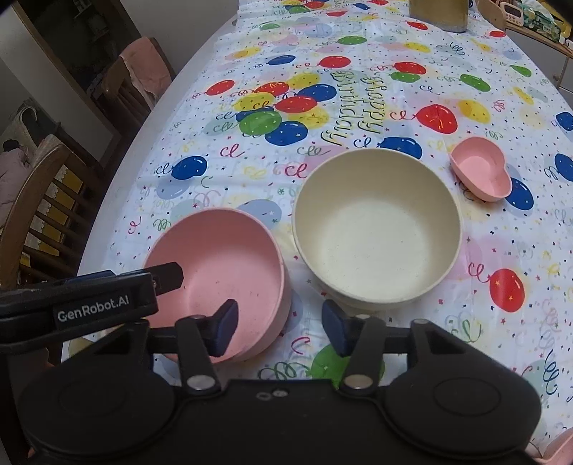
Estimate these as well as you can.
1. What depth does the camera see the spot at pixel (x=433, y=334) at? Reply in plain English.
Roughly 76mm.
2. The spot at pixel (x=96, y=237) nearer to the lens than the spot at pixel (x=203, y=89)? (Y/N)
Y.
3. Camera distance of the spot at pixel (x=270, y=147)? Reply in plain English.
It's about 277mm away.
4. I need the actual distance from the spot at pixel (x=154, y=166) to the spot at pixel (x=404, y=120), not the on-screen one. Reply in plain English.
I get 316mm.
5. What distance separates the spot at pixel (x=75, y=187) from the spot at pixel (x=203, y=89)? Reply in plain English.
About 1541mm apart.
